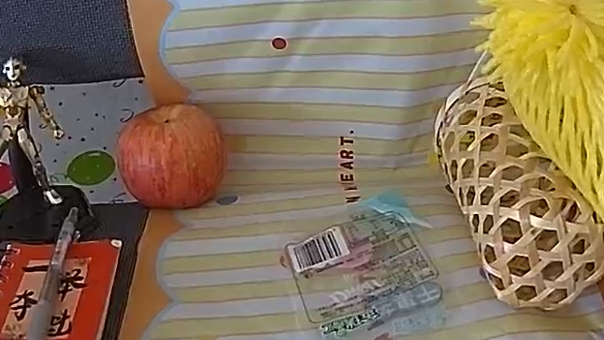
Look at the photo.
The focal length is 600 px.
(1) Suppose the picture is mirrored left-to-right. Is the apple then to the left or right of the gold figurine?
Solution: left
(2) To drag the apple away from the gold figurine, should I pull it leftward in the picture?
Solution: no
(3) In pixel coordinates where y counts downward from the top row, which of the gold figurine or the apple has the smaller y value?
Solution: the gold figurine
